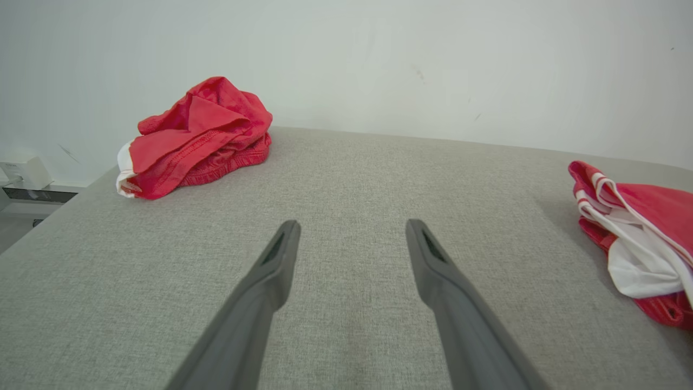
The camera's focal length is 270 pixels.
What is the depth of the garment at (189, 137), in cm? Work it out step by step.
Real span ≈ 16.2 cm
Edges: (118, 164), (265, 109)
Apparent span = √((265 - 118)² + (164 - 109)²) = 157 px
Depth = focal length × real span / apparent span = 270 × 16.2 / 157 = 27.9 cm
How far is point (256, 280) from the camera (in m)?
0.073
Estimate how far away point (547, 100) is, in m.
0.591
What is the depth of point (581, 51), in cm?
53.2
